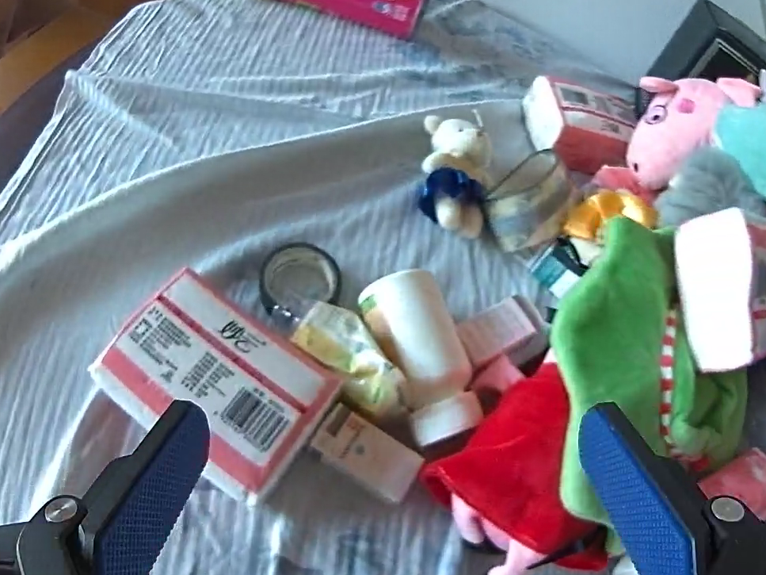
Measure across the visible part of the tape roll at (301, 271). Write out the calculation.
Physical size ~ 5.5 cm
Edge pixels: (259, 282), (339, 268)
Size in the image = sqrt((339 - 259)**2 + (282 - 268)**2) = 81 px
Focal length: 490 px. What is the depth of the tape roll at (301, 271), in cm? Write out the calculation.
Distance from the camera = focal length * physical size / size in the image = 490 * 5.5 / 81 = 33.3 cm
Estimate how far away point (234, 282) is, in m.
0.326
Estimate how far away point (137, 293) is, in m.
0.304
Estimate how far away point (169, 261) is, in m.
0.320
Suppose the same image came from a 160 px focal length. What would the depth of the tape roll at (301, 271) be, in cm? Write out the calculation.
Distance from the camera = focal length * physical size / size in the image = 160 * 5.5 / 81 = 10.9 cm
